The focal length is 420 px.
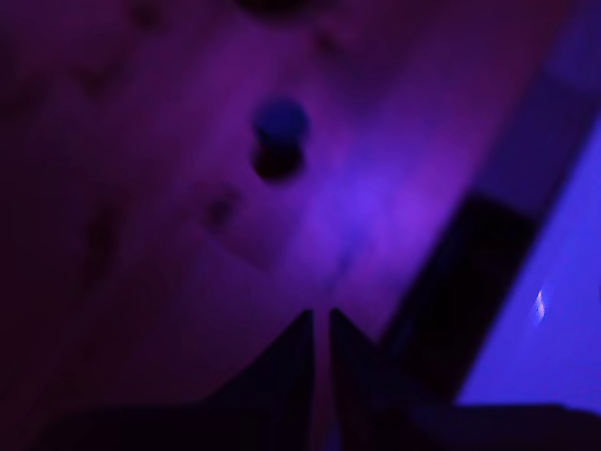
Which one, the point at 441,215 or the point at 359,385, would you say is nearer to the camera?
the point at 359,385

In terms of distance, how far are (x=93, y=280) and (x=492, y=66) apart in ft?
1.081

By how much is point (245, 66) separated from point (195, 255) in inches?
6.03

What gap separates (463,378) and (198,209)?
0.208 m

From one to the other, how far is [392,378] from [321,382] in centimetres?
19.8

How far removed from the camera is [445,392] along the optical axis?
264 millimetres

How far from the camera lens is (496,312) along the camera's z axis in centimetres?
27.4

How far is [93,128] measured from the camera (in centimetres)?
32.6

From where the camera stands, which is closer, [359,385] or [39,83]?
[359,385]

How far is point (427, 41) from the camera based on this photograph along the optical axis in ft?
1.081

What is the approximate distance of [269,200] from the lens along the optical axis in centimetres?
30.3

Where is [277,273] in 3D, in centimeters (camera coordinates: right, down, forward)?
(-1.8, 3.1, 29.0)

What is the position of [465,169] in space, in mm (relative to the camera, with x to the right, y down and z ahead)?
(115, -42, 301)

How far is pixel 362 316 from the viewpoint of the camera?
0.279 metres

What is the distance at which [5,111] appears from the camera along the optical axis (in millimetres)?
334

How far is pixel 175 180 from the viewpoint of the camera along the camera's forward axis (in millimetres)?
311

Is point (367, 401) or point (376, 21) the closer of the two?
point (367, 401)

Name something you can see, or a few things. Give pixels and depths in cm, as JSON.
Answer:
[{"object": "coffee capsule", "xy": [280, 120], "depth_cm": 27.1}, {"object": "worktop", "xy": [142, 243], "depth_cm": 30.0}]
